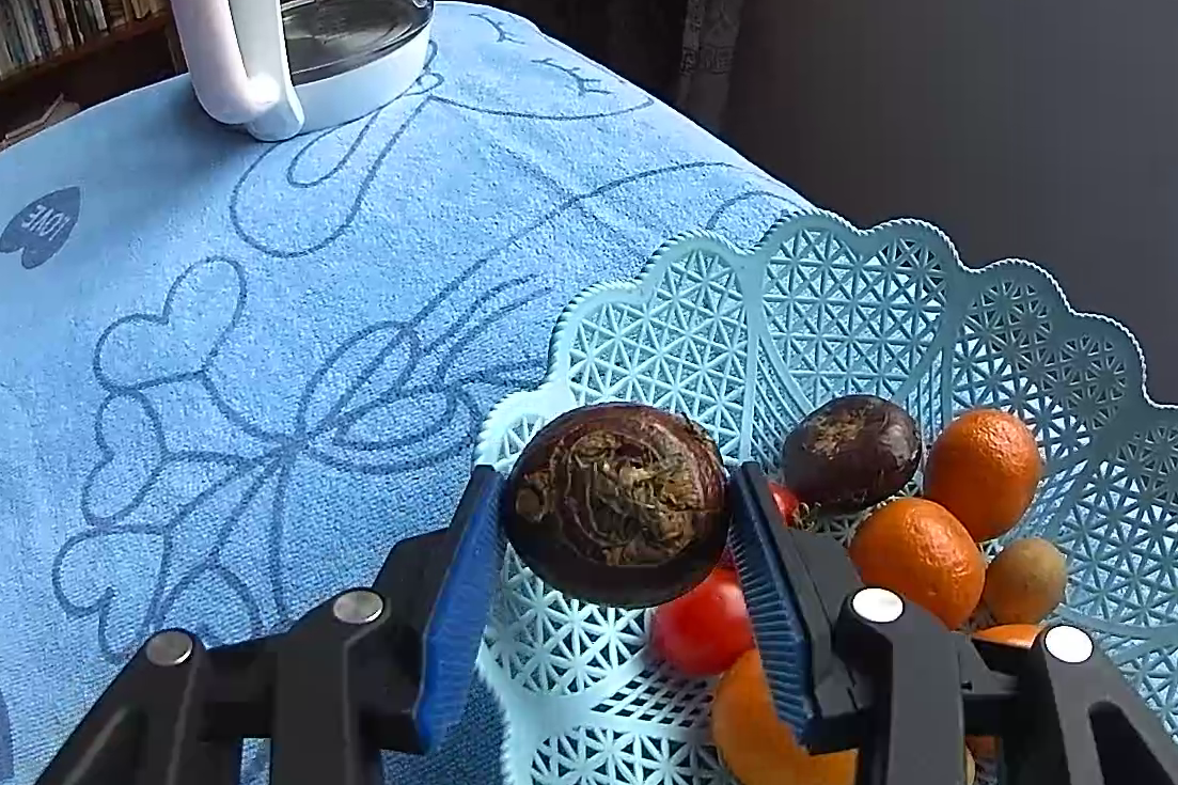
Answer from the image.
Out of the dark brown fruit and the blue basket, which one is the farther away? the blue basket
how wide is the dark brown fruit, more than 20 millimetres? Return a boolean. true
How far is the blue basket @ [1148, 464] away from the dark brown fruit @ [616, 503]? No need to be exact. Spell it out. one hundred seventy-five millimetres
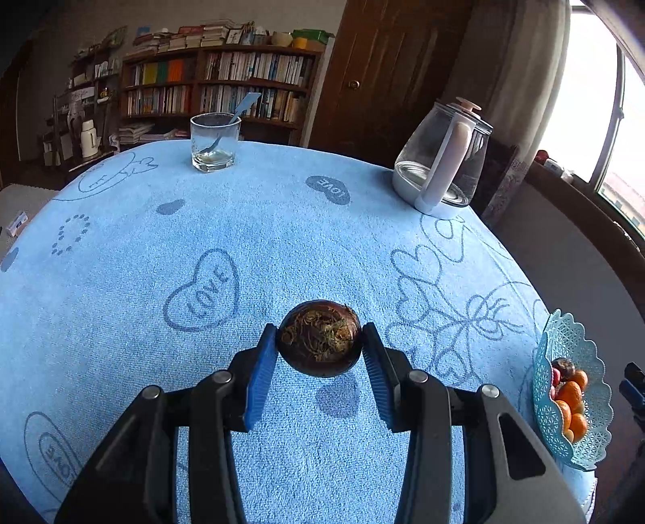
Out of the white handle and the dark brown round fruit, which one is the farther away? the white handle
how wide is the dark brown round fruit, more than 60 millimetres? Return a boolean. false
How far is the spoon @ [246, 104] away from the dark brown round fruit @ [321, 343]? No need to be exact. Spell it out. two hundred ninety-one millimetres
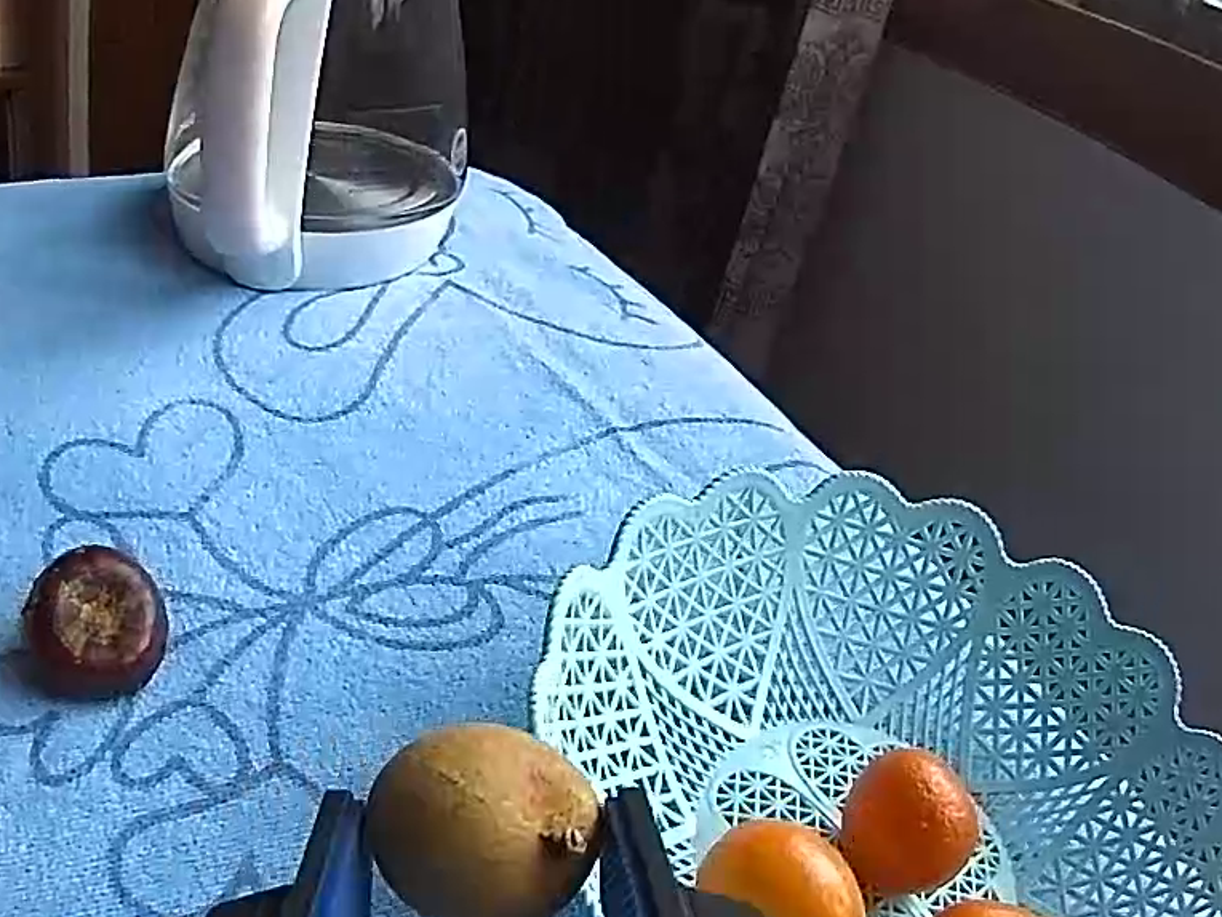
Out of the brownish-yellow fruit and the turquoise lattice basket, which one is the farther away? the turquoise lattice basket
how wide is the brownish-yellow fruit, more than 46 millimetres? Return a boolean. false
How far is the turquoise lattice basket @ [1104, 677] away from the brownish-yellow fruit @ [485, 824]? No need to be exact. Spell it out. two hundred fifty-six millimetres
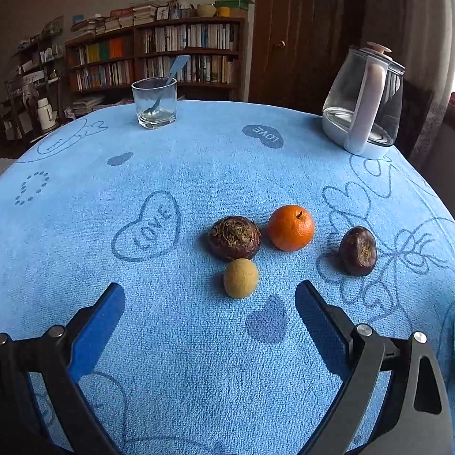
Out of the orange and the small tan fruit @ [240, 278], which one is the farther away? the orange
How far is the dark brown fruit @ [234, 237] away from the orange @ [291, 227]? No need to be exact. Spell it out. forty-five millimetres
